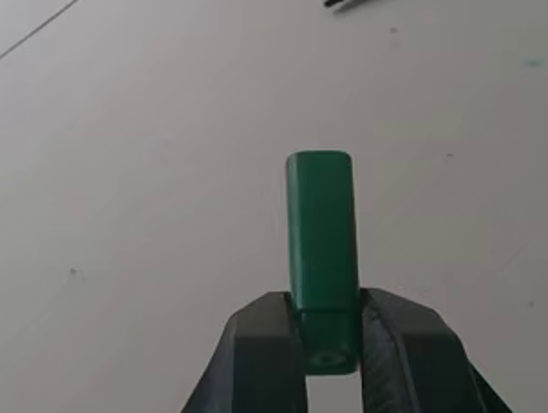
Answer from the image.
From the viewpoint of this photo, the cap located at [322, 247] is 0.100 m away.
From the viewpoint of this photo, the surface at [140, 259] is 0.196 m away.
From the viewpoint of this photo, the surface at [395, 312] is 0.087 m away.
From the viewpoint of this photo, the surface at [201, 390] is 0.074 m away.
